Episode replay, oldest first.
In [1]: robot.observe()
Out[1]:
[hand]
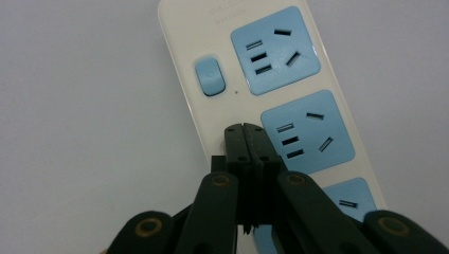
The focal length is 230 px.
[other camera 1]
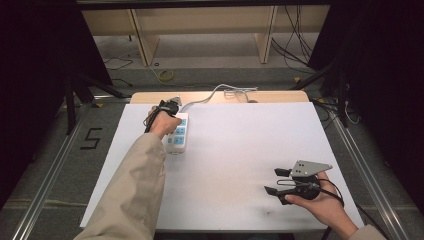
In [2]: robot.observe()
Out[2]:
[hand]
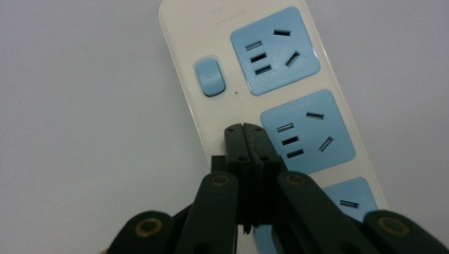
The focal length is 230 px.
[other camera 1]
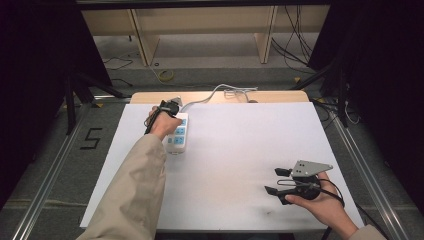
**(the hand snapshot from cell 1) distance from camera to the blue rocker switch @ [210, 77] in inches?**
4.4 inches.

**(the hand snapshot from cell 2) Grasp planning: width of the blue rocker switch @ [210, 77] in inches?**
0.4 inches.

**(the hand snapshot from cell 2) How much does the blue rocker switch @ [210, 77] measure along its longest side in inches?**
0.7 inches.

